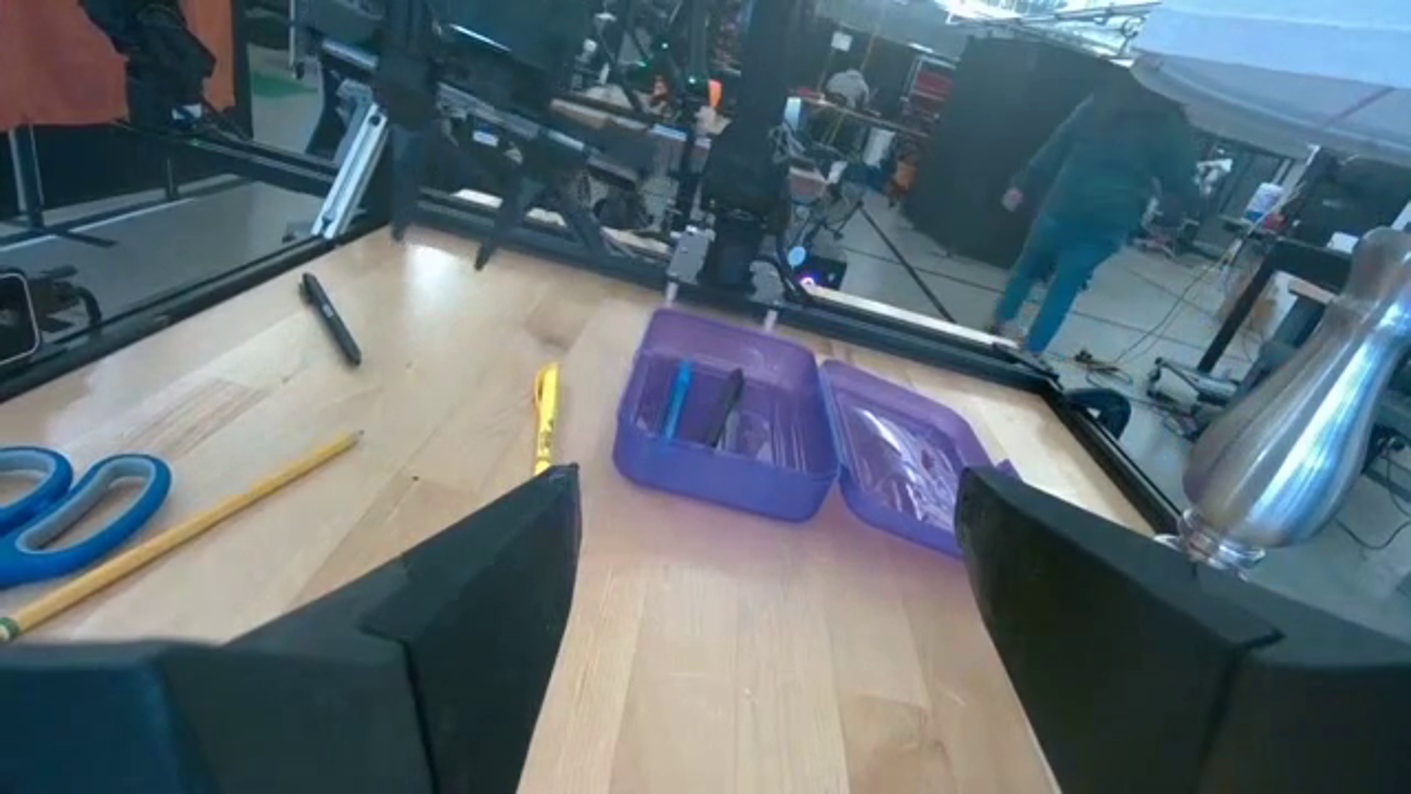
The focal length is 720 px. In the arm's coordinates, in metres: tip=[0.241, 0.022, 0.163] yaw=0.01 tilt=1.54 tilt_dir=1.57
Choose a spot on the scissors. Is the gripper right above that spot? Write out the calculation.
Scissors: pixel (47, 510)
Going straight down, the gripper lands: below the image
Offset right in the image ≈ -0.242 m
Offset up in the image ≈ 0.150 m
Image right, in the arm's axes = (cos(yaw), sin(yaw)) = (cos(0.01), sin(0.01)) = (1.000, 0.010)
Image up, in the arm's axes = (-sin(yaw), cos(yaw)) = (-0.010, 1.000)
Move = offset right × image right + offset up × image up = -0.242 × (1.000, 0.010) + 0.150 × (-0.010, 1.000) = (-0.243, 0.148) m
New position = tip + move = (0.241, 0.022) + (-0.243, 0.148) = (-0.002, 0.170) m
Length of the move = √((-0.243)² + 0.148²) = 0.285 m
Lined up (within 0.02 m)? 0.285 ≥ 0.02, so no
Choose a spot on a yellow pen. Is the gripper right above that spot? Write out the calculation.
Yellow pen: pixel (545, 382)
Going straight down, the gripper lands: below the image
Offset right in the image ≈ -0.086 m
Offset up in the image ≈ 0.365 m
Image right, in the arm's axes = (cos(yaw), sin(yaw)) = (cos(0.01), sin(0.01)) = (1.000, 0.010)
Image up, in the arm's axes = (-sin(yaw), cos(yaw)) = (-0.010, 1.000)
Move = offset right × image right + offset up × image up = -0.086 × (1.000, 0.010) + 0.365 × (-0.010, 1.000) = (-0.090, 0.364) m
New position = tip + move = (0.241, 0.022) + (-0.090, 0.364) = (0.151, 0.386) m
Length of the move = √((-0.090)² + 0.364²) = 0.375 m
Lined up (within 0.02 m)? 0.375 ≥ 0.02, so no
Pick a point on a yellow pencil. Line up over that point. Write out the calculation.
Yellow pencil: pixel (155, 548)
Going straight down, the gripper lands: below the image
Offset right in the image ≈ -0.198 m
Offset up in the image ≈ 0.147 m
Image right, in the arm's axes = (cos(yaw), sin(yaw)) = (cos(0.01), sin(0.01)) = (1.000, 0.010)
Image up, in the arm's axes = (-sin(yaw), cos(yaw)) = (-0.010, 1.000)
Move = offset right × image right + offset up × image up = -0.198 × (1.000, 0.010) + 0.147 × (-0.010, 1.000) = (-0.199, 0.145) m
New position = tip + move = (0.241, 0.022) + (-0.199, 0.145) = (0.042, 0.167) m
Length of the move = √((-0.199)² + 0.145²) = 0.246 m
Lined up already (within 0.02 m)? 0.246 ≥ 0.02, so no
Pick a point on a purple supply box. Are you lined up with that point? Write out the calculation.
Purple supply box: pixel (766, 475)
Going straight down, the gripper lands: below the image
Offset right in the image ≈ 0.058 m
Offset up in the image ≈ 0.267 m
Image right, in the arm's axes = (cos(yaw), sin(yaw)) = (cos(0.01), sin(0.01)) = (1.000, 0.010)
Image up, in the arm's axes = (-sin(yaw), cos(yaw)) = (-0.010, 1.000)
Move = offset right × image right + offset up × image up = 0.058 × (1.000, 0.010) + 0.267 × (-0.010, 1.000) = (0.055, 0.268) m
New position = tip + move = (0.241, 0.022) + (0.055, 0.268) = (0.296, 0.290) m
Length of the move = √(0.055² + 0.268²) = 0.274 m
Lined up (within 0.02 m)? 0.274 ≥ 0.02, so no
